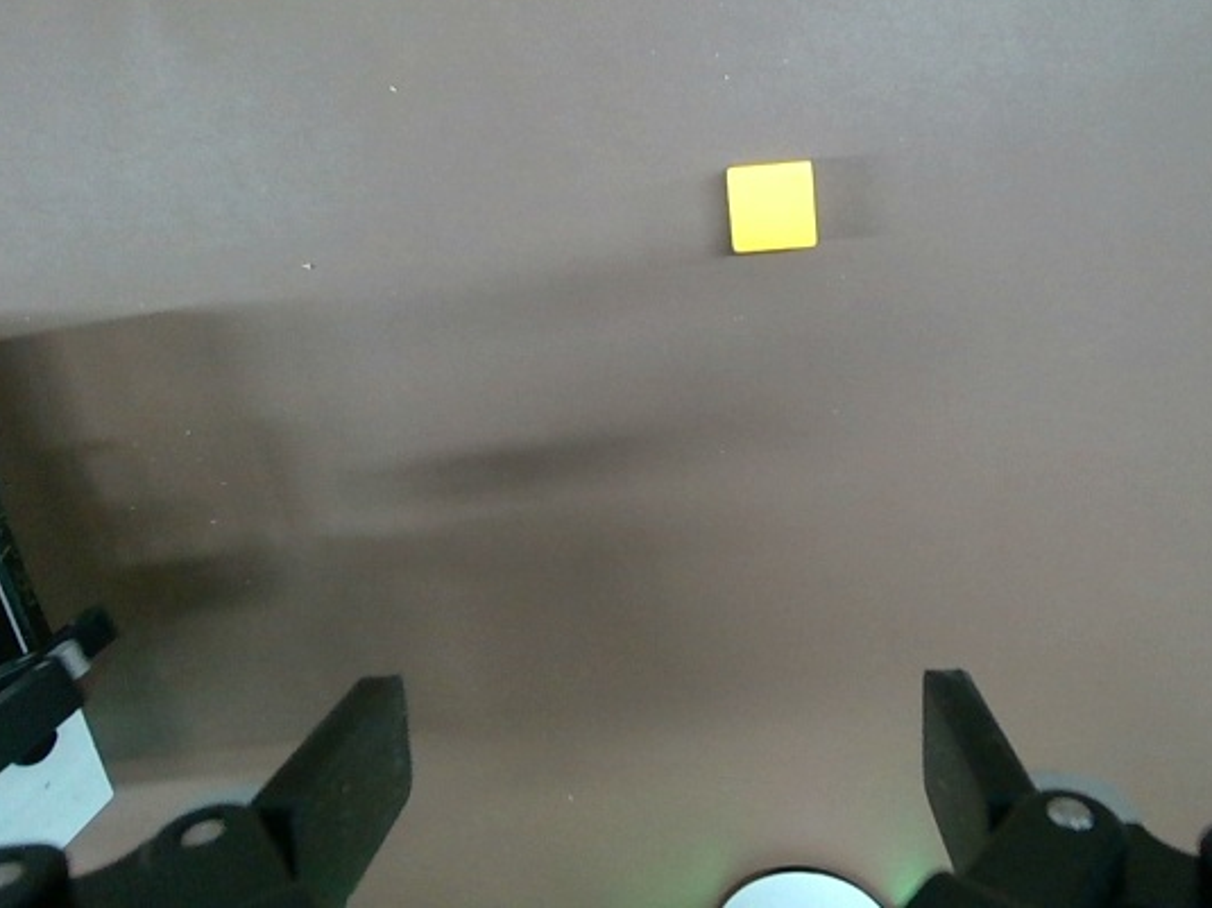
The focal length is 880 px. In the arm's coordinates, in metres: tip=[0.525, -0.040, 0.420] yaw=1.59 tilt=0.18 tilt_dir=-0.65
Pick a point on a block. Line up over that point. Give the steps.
Block: at (771, 207)
Spot straight below the gripper: (771, 296)
Gap right in the picture ~ 0.002 m
Gap up in the picture ~ 0.061 m
Picture right, in the arm's axes = (cos(yaw), sin(yaw)) = (cos(1.59), sin(1.59)) = (-0.019, 1.000)
Picture up, in the arm's axes = (-sin(yaw), cos(yaw)) = (-1.000, -0.019)
Move = gap right * picture right + gap up * picture up = 0.002 * (-0.019, 1.000) + 0.061 * (-1.000, -0.019) = (-0.061, 0.001) m
Target = tip + move = (0.525, -0.040) + (-0.061, 0.001) = (0.464, -0.039) m
Distance to move = sqrt((-0.061)**2 + 0.001**2) = 0.061 m
Lined up before the move (within 0.02 m)? 0.061 >= 0.02, so no
